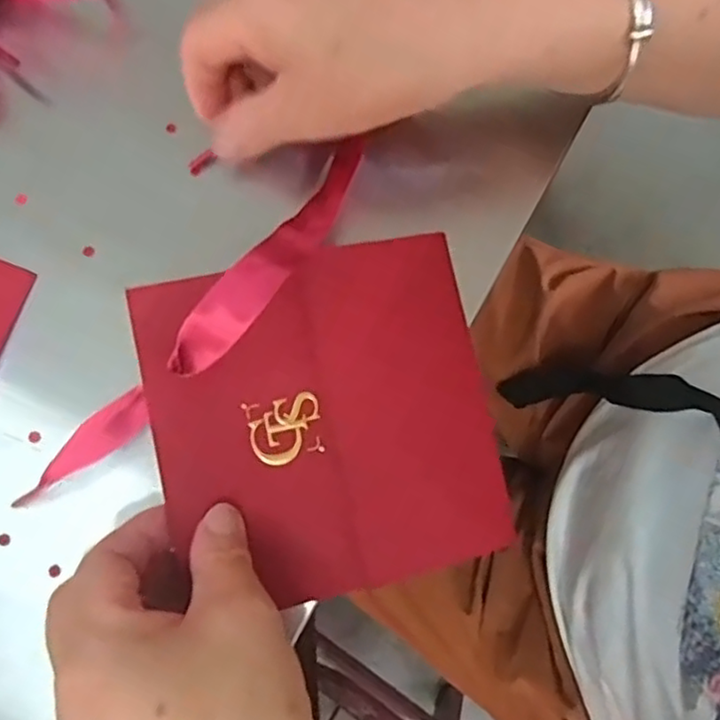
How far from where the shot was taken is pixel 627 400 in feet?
1.280

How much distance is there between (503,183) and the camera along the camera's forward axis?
1.165ft

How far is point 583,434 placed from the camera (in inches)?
16.37

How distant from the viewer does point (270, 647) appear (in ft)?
0.662

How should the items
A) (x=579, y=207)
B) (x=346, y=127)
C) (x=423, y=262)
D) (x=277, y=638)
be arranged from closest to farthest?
(x=277, y=638) < (x=346, y=127) < (x=423, y=262) < (x=579, y=207)

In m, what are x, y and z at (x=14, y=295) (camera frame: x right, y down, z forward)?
(-0.154, -0.029, 0.288)

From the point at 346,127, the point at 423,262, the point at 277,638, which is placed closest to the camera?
the point at 277,638

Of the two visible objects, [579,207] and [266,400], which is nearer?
[266,400]

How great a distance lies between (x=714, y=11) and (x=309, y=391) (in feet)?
0.682

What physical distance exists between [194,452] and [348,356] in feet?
0.243

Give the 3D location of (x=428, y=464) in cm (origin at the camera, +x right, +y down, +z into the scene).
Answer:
(2.9, 4.4, 27.0)

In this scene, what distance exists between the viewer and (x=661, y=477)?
34.1 centimetres

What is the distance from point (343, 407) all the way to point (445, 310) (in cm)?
6.2

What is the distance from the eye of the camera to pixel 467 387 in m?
0.276

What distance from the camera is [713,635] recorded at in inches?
10.92

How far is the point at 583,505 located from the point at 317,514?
0.199m

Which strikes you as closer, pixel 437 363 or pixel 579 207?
pixel 437 363

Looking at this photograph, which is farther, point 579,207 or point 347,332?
point 579,207

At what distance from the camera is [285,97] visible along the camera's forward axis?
0.260 m

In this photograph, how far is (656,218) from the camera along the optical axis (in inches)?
47.01

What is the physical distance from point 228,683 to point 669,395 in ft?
0.915

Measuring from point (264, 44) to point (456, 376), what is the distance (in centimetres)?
15.1

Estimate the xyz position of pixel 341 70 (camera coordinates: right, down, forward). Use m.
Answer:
(-0.007, -0.106, 0.237)
